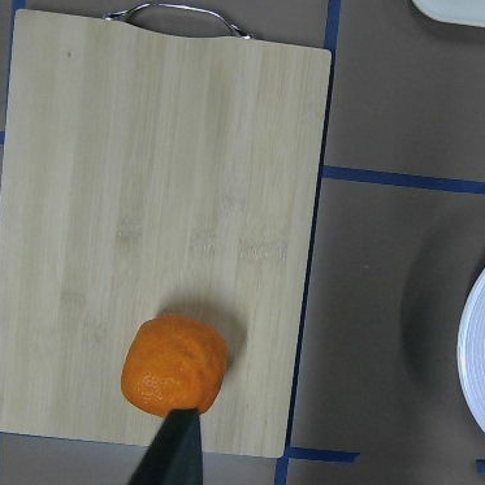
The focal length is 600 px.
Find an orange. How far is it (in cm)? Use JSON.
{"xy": [177, 355], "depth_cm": 42.6}
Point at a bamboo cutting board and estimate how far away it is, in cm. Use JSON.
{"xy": [163, 156], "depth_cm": 47.0}
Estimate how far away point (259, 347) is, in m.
0.490
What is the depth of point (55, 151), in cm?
46.7
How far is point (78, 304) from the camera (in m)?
0.480
